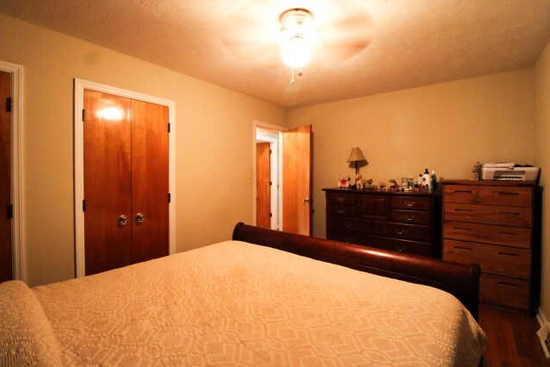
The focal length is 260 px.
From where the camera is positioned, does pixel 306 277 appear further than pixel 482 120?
No

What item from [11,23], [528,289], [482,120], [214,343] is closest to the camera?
[214,343]

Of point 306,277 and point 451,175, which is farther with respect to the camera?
point 451,175

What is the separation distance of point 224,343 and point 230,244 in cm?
124

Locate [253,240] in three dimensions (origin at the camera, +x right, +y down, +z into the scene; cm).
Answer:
(-19, 51, 228)

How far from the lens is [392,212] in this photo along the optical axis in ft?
10.2

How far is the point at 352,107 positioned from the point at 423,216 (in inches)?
75.6

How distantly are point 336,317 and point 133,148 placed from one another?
2436mm

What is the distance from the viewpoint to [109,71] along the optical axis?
239 centimetres

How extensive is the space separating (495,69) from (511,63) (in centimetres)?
14

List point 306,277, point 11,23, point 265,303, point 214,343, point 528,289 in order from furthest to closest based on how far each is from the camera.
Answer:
point 528,289 → point 11,23 → point 306,277 → point 265,303 → point 214,343

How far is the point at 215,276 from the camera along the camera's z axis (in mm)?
1474

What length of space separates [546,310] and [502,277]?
353 mm

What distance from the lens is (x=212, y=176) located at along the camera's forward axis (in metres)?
3.37

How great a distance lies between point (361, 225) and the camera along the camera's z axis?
3334 millimetres

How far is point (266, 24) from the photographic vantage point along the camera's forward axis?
1.95 meters

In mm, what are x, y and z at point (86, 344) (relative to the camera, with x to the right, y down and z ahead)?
(-644, 551, 877)

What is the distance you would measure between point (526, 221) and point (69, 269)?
4.11 m

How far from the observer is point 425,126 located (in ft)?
11.1

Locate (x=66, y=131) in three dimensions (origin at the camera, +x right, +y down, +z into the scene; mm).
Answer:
(-1762, -437, 2168)

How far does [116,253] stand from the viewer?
2484 mm

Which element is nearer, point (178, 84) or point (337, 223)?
point (178, 84)

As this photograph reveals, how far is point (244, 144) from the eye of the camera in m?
3.81
